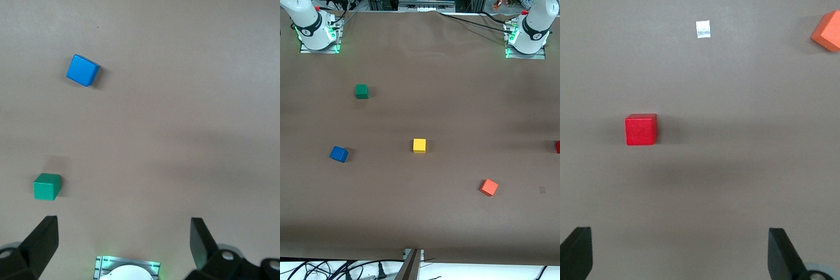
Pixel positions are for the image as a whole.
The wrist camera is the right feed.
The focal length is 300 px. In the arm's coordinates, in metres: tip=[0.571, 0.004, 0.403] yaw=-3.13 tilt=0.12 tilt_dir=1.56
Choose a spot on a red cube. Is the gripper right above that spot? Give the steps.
Red cube: at (641, 131)
Where the gripper would land: (695, 109)
Gap right in the image ≈ -0.093 m
Gap up in the image ≈ -0.028 m
Image right, in the arm's axes = (cos(yaw), sin(yaw)) = (cos(-3.13), sin(-3.13)) = (-1.000, -0.012)
Image up, in the arm's axes = (-sin(yaw), cos(yaw)) = (0.012, -1.000)
Move = gap right × image right + gap up × image up = -0.093 × (-1.000, -0.012) + (-0.028) × (0.012, -1.000) = (0.093, 0.029) m
Goal = tip + move = (0.571, 0.004) + (0.093, 0.029) = (0.664, 0.033) m
Distance to move = √(0.093² + 0.029²) = 0.097 m
Lined up (within 0.02 m)? 0.097 ≥ 0.02, so no
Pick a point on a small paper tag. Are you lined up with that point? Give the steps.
Small paper tag: at (702, 30)
Where the gripper would land: (695, 109)
Gap right in the image ≈ 0.016 m
Gap up in the image ≈ 0.144 m
Image right, in the arm's axes = (cos(yaw), sin(yaw)) = (cos(-3.13), sin(-3.13)) = (-1.000, -0.012)
Image up, in the arm's axes = (-sin(yaw), cos(yaw)) = (0.012, -1.000)
Move = gap right × image right + gap up × image up = 0.016 × (-1.000, -0.012) + 0.144 × (0.012, -1.000) = (-0.014, -0.144) m
Goal = tip + move = (0.571, 0.004) + (-0.014, -0.144) = (0.557, -0.140) m
Distance to move = √((-0.014)² + (-0.144)²) = 0.145 m
Lined up (within 0.02 m)? 0.145 ≥ 0.02, so no
